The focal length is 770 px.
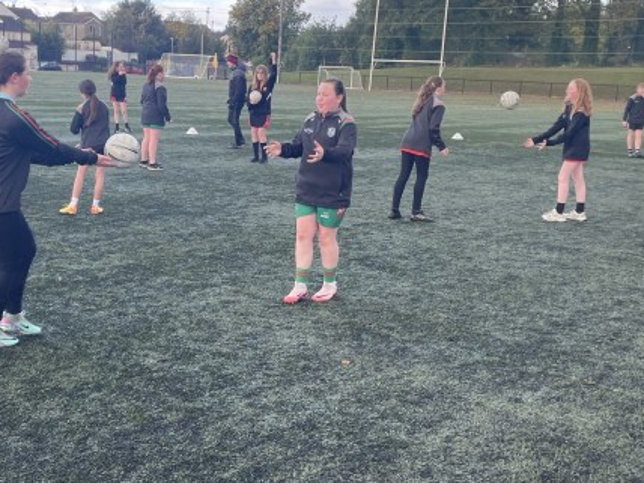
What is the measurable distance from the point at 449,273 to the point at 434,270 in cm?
18

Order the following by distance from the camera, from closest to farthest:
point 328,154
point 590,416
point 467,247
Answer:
1. point 590,416
2. point 328,154
3. point 467,247

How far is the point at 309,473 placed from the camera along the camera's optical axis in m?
4.23

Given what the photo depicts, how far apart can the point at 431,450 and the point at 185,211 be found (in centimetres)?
740

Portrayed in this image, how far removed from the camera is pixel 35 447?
167 inches

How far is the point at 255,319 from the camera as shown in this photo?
667 cm

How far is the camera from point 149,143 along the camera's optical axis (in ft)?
48.0

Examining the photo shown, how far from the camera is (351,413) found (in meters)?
5.01

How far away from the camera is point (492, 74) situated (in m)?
54.1

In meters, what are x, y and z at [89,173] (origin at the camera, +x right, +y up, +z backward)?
(-4.40, 1.28, -14.21)

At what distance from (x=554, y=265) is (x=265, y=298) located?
376 centimetres

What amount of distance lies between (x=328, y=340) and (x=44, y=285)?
9.59ft

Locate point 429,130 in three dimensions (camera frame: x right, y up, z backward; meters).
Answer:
(1.49, 1.57, -11.07)

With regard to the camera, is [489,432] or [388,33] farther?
[388,33]

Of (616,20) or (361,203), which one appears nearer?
(361,203)

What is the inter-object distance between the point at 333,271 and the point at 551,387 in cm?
234

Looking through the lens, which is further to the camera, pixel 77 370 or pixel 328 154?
pixel 328 154

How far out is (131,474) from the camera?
4041mm

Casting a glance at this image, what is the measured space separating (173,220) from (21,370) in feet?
18.0

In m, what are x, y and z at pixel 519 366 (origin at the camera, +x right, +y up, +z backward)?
(1.47, -0.93, -6.00)

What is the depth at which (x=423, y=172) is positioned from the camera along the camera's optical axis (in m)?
11.2

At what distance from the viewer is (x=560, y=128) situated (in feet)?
37.8

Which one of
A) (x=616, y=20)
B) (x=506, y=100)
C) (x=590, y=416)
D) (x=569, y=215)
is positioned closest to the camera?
(x=590, y=416)
